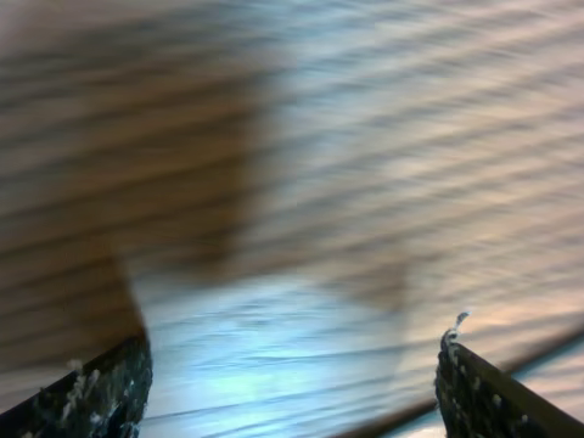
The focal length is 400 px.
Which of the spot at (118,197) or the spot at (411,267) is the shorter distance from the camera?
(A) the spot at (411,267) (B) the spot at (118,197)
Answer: B
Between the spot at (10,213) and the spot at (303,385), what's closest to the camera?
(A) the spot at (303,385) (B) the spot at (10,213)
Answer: B
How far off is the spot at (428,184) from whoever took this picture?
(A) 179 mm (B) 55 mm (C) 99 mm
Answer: C
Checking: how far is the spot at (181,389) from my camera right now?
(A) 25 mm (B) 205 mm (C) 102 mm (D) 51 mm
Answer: C
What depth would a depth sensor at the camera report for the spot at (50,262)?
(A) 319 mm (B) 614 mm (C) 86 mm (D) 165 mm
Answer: C
